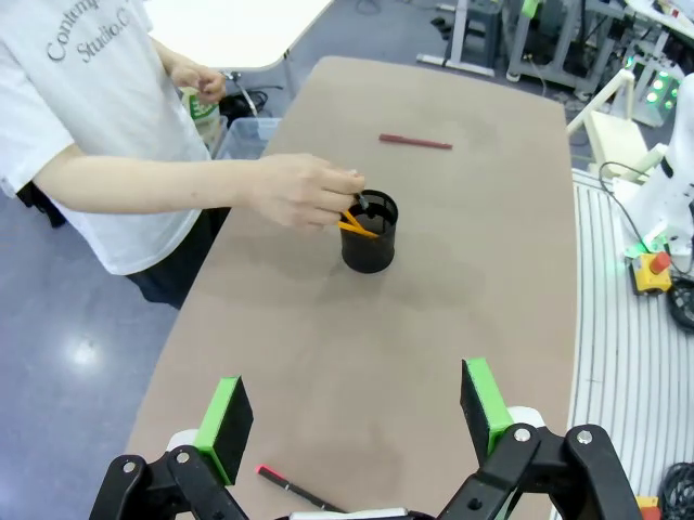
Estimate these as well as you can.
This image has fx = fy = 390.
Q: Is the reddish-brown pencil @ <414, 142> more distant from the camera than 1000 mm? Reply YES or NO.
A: NO
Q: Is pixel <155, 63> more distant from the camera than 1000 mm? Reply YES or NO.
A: NO
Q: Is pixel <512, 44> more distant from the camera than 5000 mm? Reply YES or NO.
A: NO
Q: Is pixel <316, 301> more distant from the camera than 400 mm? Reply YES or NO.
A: YES
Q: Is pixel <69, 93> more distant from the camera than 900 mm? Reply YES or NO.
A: NO
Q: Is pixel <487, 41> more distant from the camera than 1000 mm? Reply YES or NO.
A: YES
